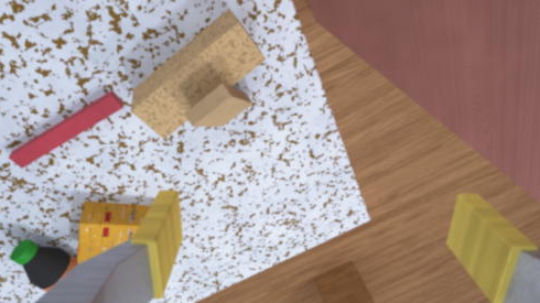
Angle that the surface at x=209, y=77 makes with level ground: 0 deg
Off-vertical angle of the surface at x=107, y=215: 0 deg
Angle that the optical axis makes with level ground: 51 deg
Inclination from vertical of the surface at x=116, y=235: 90 deg
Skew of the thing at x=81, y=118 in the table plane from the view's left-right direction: 26 deg
